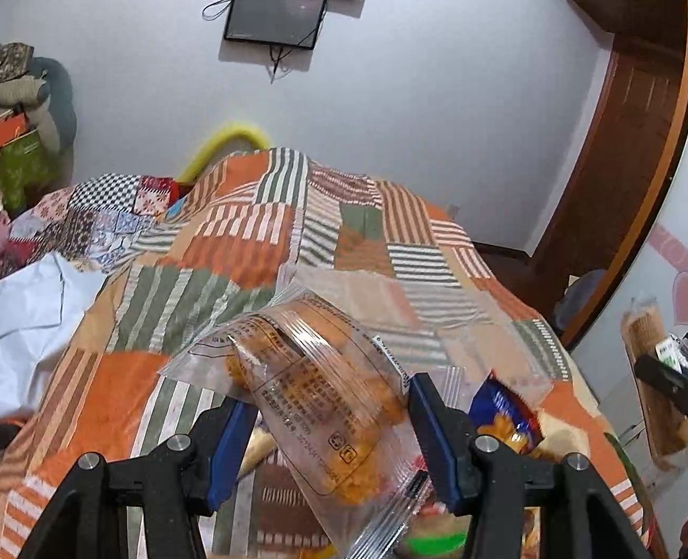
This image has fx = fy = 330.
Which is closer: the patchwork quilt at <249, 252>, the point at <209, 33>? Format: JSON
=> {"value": "patchwork quilt at <249, 252>"}
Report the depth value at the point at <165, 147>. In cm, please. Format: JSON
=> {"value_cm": 129.7}
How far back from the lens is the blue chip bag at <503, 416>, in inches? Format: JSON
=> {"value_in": 7.8}
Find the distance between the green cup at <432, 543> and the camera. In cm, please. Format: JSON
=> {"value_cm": 12.8}
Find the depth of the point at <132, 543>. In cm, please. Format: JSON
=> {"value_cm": 13.0}
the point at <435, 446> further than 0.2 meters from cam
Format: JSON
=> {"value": false}
